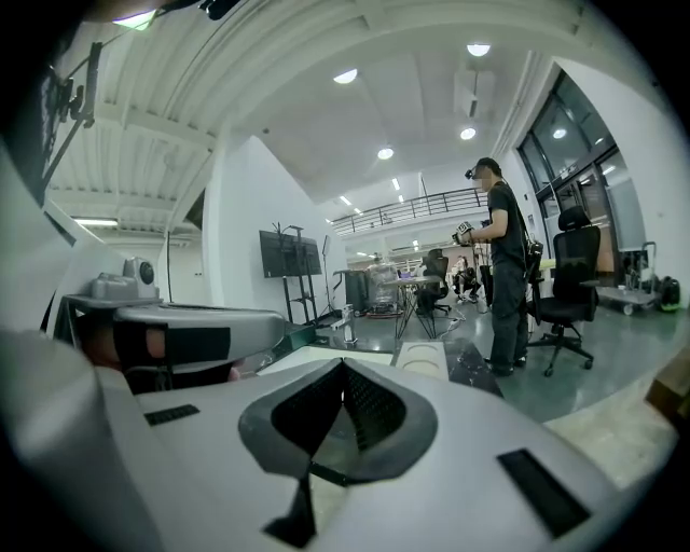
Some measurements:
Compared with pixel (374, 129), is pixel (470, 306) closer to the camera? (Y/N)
Y
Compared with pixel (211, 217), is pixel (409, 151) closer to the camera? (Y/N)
N
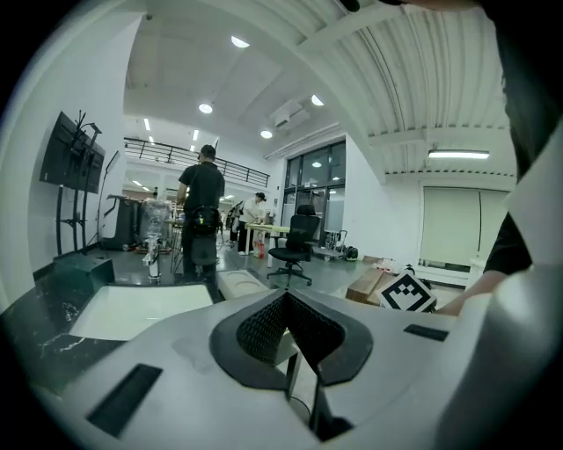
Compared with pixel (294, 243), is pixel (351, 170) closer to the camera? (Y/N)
N
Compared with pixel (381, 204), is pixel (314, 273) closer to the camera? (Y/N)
Y
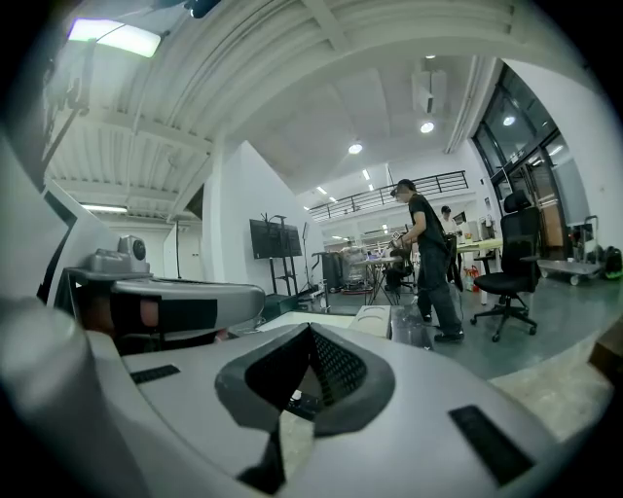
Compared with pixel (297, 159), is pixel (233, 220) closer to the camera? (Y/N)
Y
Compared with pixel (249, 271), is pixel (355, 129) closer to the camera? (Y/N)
N
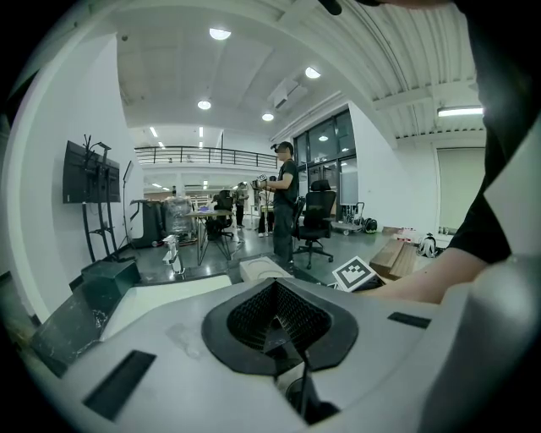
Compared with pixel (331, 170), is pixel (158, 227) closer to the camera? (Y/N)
Y
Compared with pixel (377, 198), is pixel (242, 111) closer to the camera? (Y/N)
N
